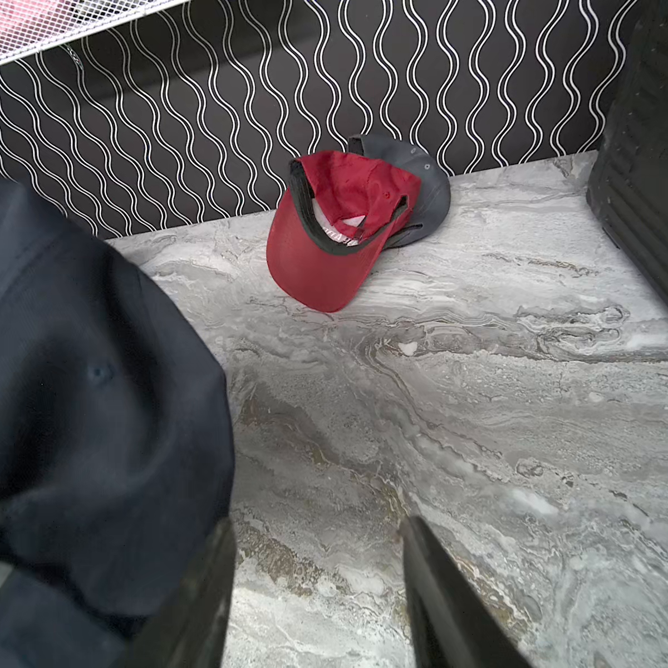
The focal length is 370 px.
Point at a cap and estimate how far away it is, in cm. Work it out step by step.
Position in the image: (347, 202)
Opposite edges: (314, 308), (361, 156)
Apparent span = sqrt((361 - 314)^2 + (308 - 156)^2) = 159 px
True span: about 22.9 cm
Depth = focal length * true span / apparent span = 370 * 22.9 / 159 = 53.3 cm
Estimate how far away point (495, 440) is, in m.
0.349
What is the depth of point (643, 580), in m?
0.268
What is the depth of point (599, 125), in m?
0.544
